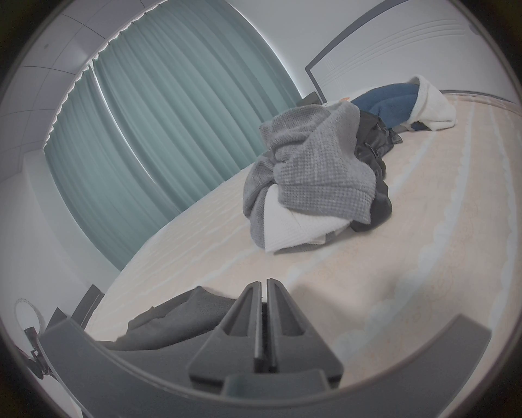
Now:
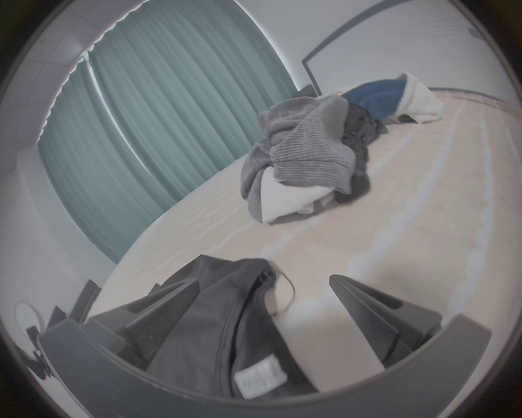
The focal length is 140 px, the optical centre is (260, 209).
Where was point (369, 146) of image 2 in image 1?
[384, 159]
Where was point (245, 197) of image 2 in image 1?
[248, 215]
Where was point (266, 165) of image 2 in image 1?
[270, 183]
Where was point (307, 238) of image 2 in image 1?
[316, 277]
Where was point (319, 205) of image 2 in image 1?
[332, 235]
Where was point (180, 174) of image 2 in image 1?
[184, 183]
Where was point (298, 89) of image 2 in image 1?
[303, 97]
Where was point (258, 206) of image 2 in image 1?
[261, 232]
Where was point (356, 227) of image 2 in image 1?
[375, 265]
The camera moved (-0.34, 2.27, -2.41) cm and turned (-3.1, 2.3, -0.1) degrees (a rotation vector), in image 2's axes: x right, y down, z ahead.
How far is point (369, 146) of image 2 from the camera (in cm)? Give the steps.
In image 1: (384, 159)
Lens distortion: too large to triangulate
Estimated depth ≈ 20.8 cm
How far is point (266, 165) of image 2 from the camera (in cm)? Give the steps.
In image 1: (270, 183)
Lens distortion: small
Without the rotation = (270, 183) rotated by (3.1, -2.3, 0.1) degrees = (264, 175)
Shift in y = 175 - 165 = 10 px
Pixels from centre = 175 - 209 = -34 px
Depth = (focal length · move down - pixels from centre · move ahead) / shift = (140 · 2.27 - (-34) · (-2.41)) / 10 = (317.8 - 81.94) / 10 = 235.86 / 10 = 23.6 cm
